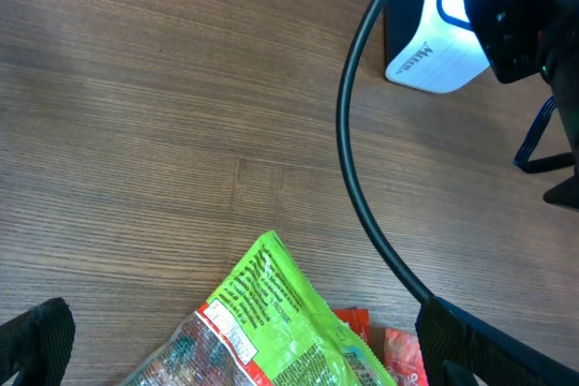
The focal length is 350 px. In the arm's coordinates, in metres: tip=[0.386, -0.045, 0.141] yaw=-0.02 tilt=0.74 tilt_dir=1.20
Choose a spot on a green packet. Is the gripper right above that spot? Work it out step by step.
Green packet: pixel (264, 337)
Where the gripper would land: (178, 292)
Offset right in the picture: about 0.054 m
Offset up in the picture: about -0.028 m
Picture right, in the arm's axes = (cos(yaw), sin(yaw)) = (cos(-0.02), sin(-0.02)) = (1.000, -0.020)
Picture up, in the arm's axes = (-sin(yaw), cos(yaw)) = (0.020, 1.000)
Move = offset right * picture right + offset up * picture up = 0.054 * (1.000, -0.020) + (-0.028) * (0.020, 1.000) = (0.053, -0.029) m
Target = tip + move = (0.386, -0.045) + (0.053, -0.029) = (0.439, -0.074) m
Distance to move = sqrt(0.053^2 + (-0.029)^2) = 0.060 m
Lined up (within 0.02 m)? 0.060 >= 0.02, so no
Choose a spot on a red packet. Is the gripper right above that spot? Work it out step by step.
Red packet: pixel (355, 316)
Where the gripper would land: (178, 292)
Offset right in the picture: about 0.137 m
Offset up in the picture: about -0.019 m
Picture right, in the arm's axes = (cos(yaw), sin(yaw)) = (cos(-0.02), sin(-0.02)) = (1.000, -0.020)
Picture up, in the arm's axes = (-sin(yaw), cos(yaw)) = (0.020, 1.000)
Move = offset right * picture right + offset up * picture up = 0.137 * (1.000, -0.020) + (-0.019) * (0.020, 1.000) = (0.137, -0.022) m
Target = tip + move = (0.386, -0.045) + (0.137, -0.022) = (0.523, -0.067) m
Distance to move = sqrt(0.137^2 + (-0.022)^2) = 0.139 m
Lined up (within 0.02 m)? 0.139 >= 0.02, so no
